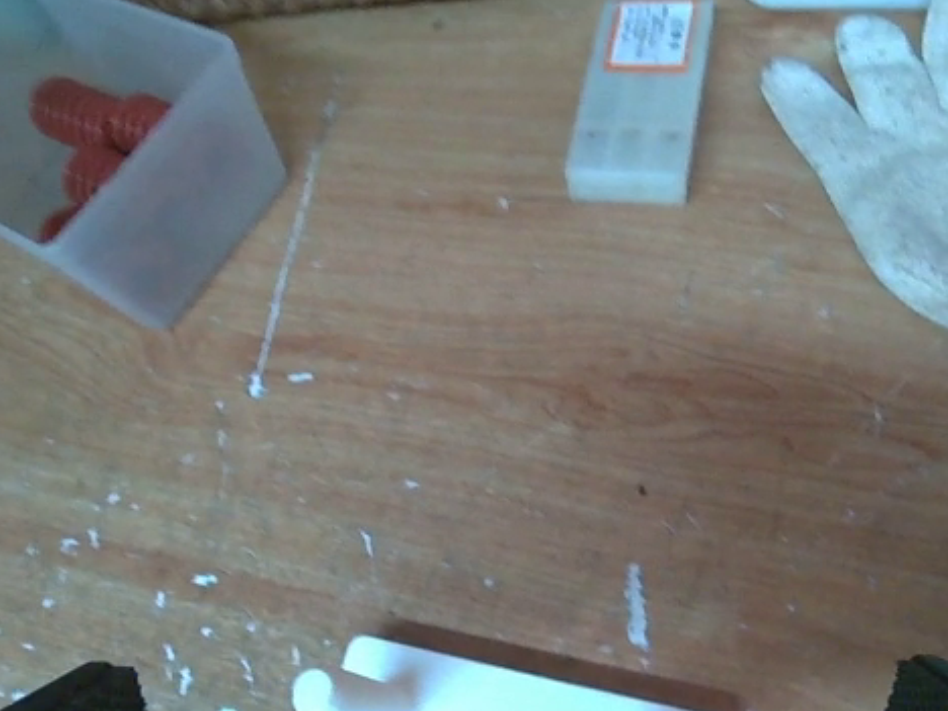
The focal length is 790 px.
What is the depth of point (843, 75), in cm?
32.2
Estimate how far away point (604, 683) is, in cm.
24.7
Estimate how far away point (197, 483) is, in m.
0.303
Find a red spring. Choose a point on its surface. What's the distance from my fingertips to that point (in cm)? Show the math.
Where the fingertips would meet: pixel (515, 696), depth: about 9.6 cm
Red spring: pixel (94, 165), depth: about 34.0 cm
Forward = object depth - fingertip depth = 34.0 - 9.6 = 24.4 cm
Right of the fingertips: about -18.1 cm
Down from the fingertips: about -14.6 cm
Straight-line distance = sqrt(forward^2 + right^2 + down^2) = sqrt(24.4^2 + (-18.1)^2 + (-14.6)^2) = 33.7 cm
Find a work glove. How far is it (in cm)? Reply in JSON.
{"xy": [930, 185], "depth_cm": 29.0}
